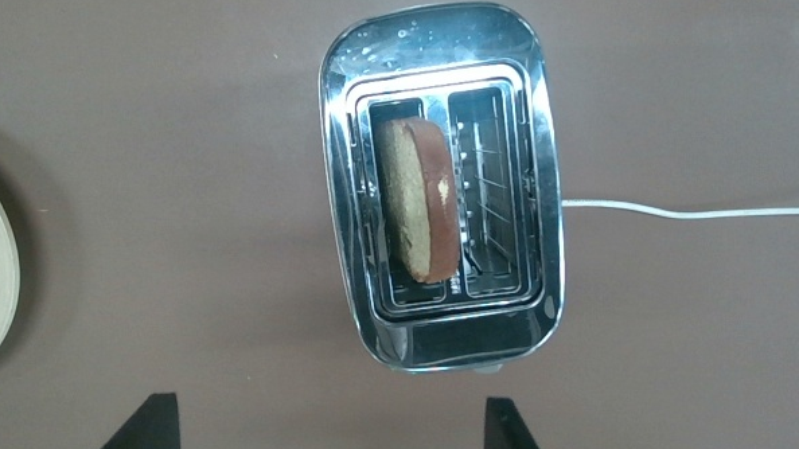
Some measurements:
Operator: The bread near (417, 178): nearer than 30 centimeters to the end effector's fingertips?
Robot: yes
Operator: Which way, up or down in its own camera frame, should the end effector shift to point directly at the boxy chrome-topped toaster near (456, 66)?
Robot: up
Operator: Along the direction of approach, how far does the boxy chrome-topped toaster near (456, 66) lie ahead of the tips (cm)? Roughly is fine.
Robot: 19 centimeters
Operator: Find the left/right offset of the boxy chrome-topped toaster near (456, 66) relative to the tips of the gripper. (Unit: cm) Roughly is fine.
Robot: right: 7 centimeters
